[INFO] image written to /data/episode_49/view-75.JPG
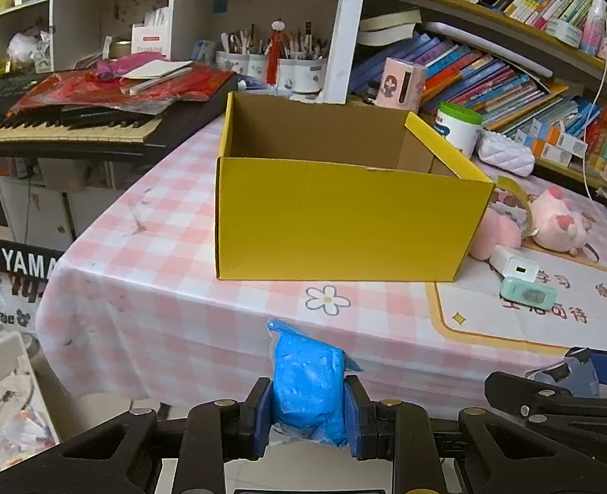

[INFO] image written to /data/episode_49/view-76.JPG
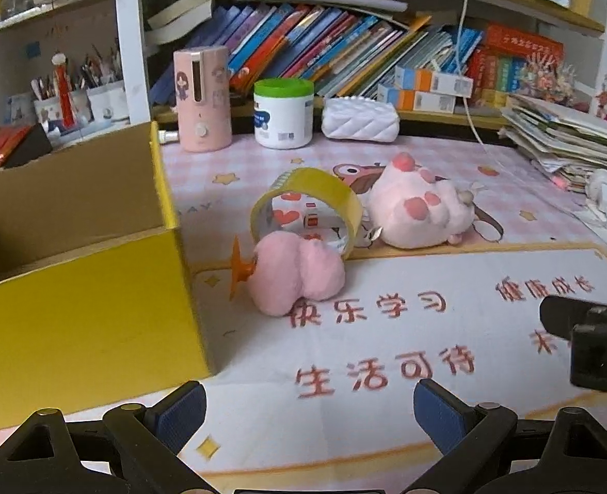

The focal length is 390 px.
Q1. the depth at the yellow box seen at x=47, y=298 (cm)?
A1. 16.1 cm

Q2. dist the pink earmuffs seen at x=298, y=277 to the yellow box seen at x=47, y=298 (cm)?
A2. 17.3 cm

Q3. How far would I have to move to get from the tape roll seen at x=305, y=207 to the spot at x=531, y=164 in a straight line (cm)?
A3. 47.0 cm

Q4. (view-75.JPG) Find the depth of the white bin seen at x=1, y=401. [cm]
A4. 79.2 cm

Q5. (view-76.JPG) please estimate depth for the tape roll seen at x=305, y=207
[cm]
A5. 42.8 cm

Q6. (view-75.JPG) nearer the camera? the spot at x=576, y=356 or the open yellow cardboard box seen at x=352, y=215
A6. the spot at x=576, y=356

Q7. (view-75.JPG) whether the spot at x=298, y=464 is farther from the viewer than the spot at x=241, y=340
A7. yes

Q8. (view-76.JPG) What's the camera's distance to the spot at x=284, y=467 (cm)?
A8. 19.2 cm

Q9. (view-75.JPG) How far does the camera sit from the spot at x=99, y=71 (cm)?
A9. 67.9 cm

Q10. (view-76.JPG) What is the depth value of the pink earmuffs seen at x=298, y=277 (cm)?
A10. 28.2 cm

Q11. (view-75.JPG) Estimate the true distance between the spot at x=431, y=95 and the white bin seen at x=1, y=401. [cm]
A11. 139.1 cm

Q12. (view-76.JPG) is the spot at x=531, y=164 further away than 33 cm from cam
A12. yes

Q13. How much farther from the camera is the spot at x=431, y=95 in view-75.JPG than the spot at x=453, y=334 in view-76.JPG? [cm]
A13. 50.9 cm

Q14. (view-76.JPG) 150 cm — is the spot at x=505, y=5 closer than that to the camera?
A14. yes

